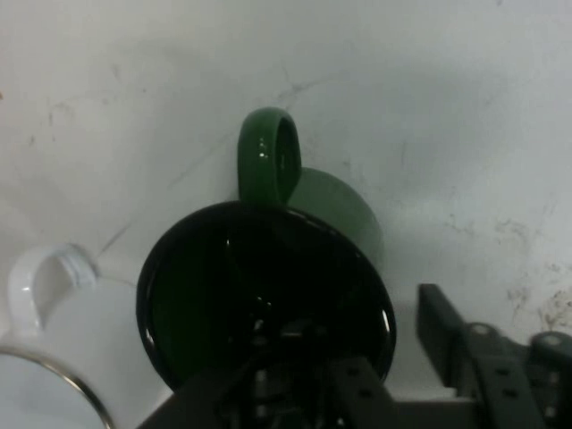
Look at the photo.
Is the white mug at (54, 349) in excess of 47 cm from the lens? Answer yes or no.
no

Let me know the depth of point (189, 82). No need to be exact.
As far as I can tell, point (189, 82) is 25 cm from the camera.

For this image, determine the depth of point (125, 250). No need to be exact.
Point (125, 250) appears at a camera distance of 29 cm.

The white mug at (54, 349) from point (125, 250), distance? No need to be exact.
Point (125, 250) lies at a distance from the white mug at (54, 349) of about 7 cm.

